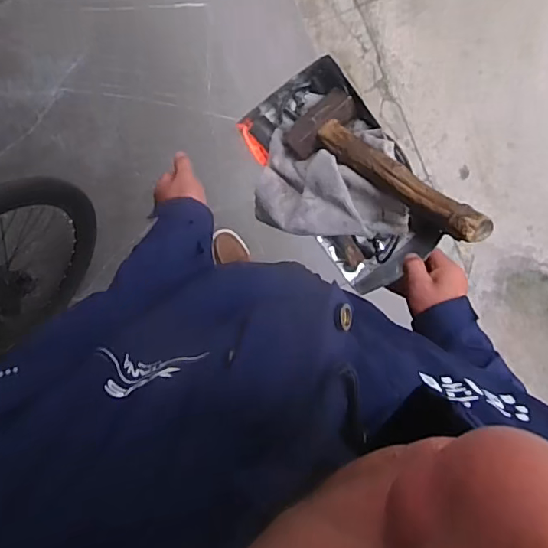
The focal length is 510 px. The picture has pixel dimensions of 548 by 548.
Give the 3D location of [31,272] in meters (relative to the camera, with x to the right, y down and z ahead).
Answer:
(-0.569, -0.004, 1.209)

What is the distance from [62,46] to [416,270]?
1.330 metres

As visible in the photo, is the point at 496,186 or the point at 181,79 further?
the point at 496,186

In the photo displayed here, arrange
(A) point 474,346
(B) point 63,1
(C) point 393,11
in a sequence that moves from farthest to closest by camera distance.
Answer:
(C) point 393,11, (B) point 63,1, (A) point 474,346

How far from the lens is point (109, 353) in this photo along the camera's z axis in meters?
0.338

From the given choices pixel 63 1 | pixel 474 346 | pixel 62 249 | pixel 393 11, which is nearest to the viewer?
pixel 474 346

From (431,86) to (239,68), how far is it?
2.540 ft

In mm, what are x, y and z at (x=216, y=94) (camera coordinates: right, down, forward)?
(-171, -531, 1524)

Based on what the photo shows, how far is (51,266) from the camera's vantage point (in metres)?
1.297

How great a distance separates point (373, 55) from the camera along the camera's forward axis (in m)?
1.864

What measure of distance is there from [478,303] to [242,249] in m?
0.929

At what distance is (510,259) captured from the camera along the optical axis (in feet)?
6.077

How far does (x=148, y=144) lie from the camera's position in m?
1.517

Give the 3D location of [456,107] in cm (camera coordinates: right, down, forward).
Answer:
(67.4, -61.5, 190.1)

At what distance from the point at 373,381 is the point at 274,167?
40.5cm

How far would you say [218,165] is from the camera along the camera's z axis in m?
1.534

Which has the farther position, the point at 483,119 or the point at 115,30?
the point at 483,119

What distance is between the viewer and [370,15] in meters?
1.859

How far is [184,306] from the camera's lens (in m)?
0.458

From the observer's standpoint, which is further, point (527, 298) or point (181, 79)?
point (527, 298)

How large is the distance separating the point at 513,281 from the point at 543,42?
904 millimetres

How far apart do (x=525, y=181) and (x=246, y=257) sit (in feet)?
3.688

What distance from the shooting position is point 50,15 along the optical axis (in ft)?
4.830
